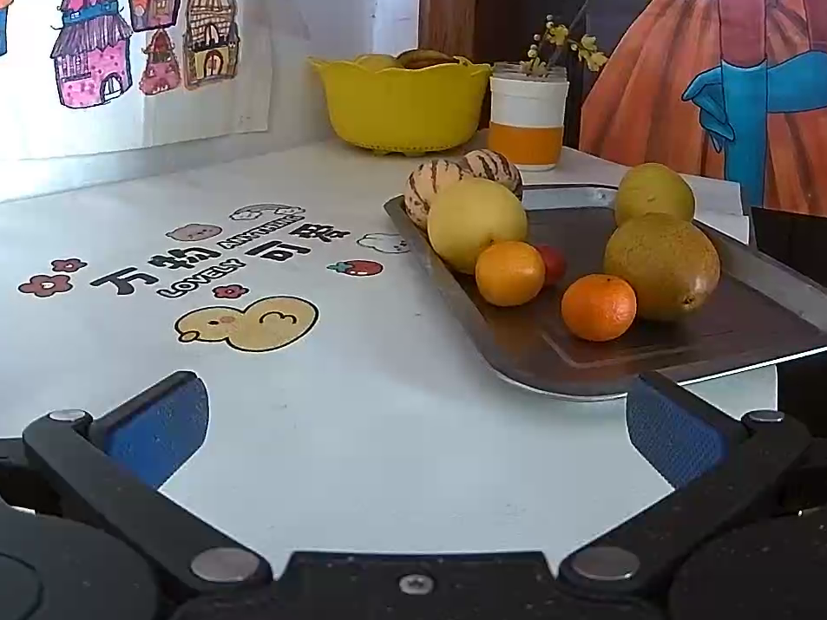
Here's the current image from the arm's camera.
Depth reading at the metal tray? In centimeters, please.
Roughly 30.9 centimeters.
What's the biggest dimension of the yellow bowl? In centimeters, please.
Roughly 16.9 centimeters.
